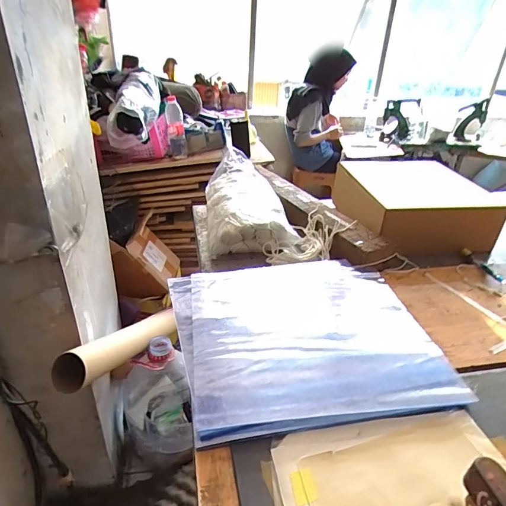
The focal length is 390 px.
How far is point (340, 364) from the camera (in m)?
0.516
